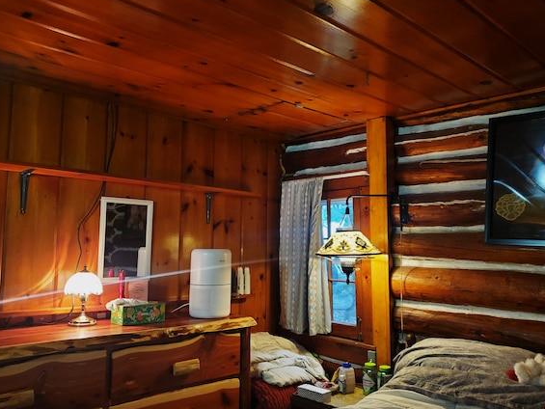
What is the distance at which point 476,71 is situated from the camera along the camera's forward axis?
222cm

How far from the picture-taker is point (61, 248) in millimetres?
2466

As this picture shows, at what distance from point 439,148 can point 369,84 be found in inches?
28.1

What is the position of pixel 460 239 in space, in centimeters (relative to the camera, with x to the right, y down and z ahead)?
(109, 20, 263)

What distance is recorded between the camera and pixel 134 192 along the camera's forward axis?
2774 mm

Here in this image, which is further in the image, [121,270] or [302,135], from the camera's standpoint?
[302,135]

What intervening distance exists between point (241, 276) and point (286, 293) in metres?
0.40

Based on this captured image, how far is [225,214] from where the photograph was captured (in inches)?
129

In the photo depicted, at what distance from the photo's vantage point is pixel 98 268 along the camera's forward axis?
2.58 metres

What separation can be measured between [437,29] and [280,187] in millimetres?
2025

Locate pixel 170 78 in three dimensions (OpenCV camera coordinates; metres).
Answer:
(-0.53, -0.65, 2.36)

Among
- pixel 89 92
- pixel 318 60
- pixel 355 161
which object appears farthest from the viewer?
pixel 355 161

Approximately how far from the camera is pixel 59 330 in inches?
85.4

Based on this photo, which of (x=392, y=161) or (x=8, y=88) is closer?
(x=8, y=88)

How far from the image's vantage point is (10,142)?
233 cm

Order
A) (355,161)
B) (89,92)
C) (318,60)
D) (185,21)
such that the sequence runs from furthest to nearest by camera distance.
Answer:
(355,161), (89,92), (318,60), (185,21)

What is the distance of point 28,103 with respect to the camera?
240 cm

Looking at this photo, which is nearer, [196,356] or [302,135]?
[196,356]

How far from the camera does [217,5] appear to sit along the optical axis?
1638mm

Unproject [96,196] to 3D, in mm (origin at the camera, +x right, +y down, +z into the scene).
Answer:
(-1019, -47, 2618)

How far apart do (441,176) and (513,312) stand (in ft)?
2.84

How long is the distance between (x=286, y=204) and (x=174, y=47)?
1727 millimetres

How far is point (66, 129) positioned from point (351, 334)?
2209mm
